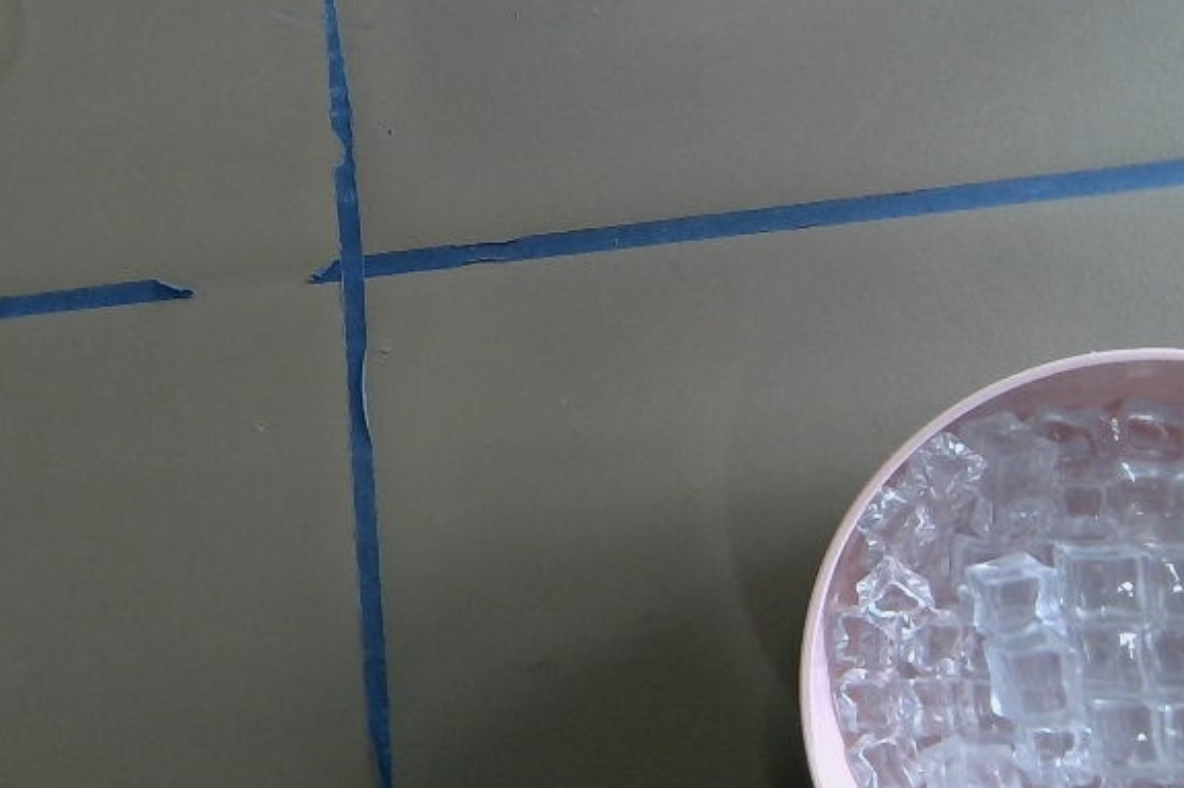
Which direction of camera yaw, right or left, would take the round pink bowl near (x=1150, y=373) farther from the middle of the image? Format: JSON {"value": "left"}
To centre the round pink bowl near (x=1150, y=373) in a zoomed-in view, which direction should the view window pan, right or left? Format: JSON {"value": "right"}
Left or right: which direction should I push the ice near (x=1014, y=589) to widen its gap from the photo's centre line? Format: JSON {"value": "right"}
